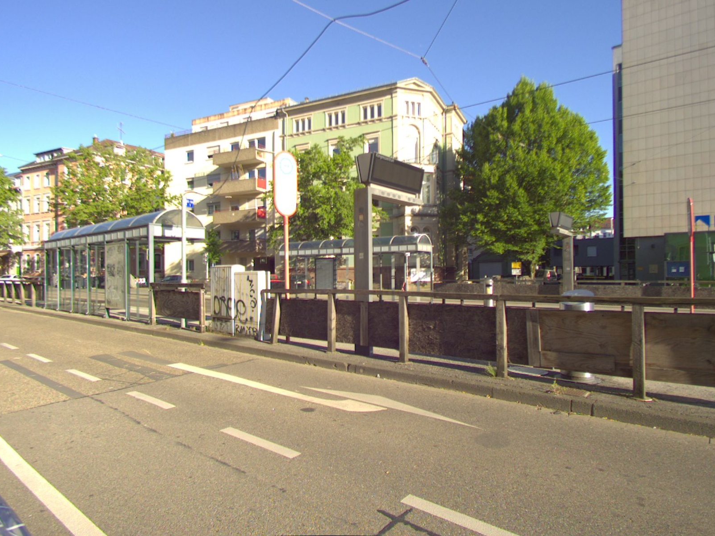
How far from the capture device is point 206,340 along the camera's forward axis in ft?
29.2

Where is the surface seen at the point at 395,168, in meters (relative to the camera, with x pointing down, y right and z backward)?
(-1.68, 0.65, -7.75)

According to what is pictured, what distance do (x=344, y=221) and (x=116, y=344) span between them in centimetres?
2182

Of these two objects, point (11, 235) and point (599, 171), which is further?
point (11, 235)

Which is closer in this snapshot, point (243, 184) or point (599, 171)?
point (599, 171)

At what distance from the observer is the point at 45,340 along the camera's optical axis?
31.7 ft

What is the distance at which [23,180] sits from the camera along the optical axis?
191 feet

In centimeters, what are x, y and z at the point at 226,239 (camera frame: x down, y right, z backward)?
(-275, -1280, -4297)

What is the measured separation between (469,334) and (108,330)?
31.6 feet

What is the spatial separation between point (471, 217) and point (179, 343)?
24.7 metres

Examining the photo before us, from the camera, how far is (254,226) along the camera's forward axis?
41617 millimetres

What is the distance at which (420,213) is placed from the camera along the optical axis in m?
35.0

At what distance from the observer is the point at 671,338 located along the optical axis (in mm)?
4650

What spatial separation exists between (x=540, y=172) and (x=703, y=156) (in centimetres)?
1283

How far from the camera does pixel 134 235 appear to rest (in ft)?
38.4

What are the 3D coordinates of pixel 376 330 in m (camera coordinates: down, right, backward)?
(0.94, 0.29, -6.90)

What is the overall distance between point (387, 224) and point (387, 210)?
3.66ft

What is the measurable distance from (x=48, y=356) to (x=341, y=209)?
23.3m

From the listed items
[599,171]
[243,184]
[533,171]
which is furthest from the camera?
[243,184]

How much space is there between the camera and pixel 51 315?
14.4m

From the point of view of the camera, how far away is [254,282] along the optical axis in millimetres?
8658

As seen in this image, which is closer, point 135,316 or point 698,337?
point 698,337

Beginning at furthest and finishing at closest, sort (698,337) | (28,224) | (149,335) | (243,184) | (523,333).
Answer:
(28,224) → (243,184) → (149,335) → (523,333) → (698,337)
